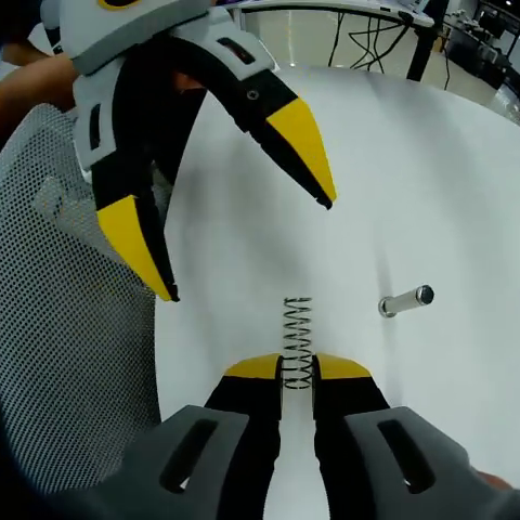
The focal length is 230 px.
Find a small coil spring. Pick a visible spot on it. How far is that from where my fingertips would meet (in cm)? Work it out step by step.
Where the fingertips would meet: pixel (297, 362), depth ≈ 12.5 cm
Small coil spring: pixel (296, 324), depth ≈ 16.3 cm
Forward = object depth - fingertip depth = 16.3 - 12.5 = 3.8 cm
Right of the fingertips ≈ 0.0 cm
Down from the fingertips ≈ -1.3 cm
Total distance = sqrt(forward^2 + right^2 + down^2) = sqrt(3.8^2 + 0.0^2 + (-1.3)^2) = 4.0 cm
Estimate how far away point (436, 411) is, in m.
0.133
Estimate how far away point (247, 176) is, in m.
0.207
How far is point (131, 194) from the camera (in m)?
0.078
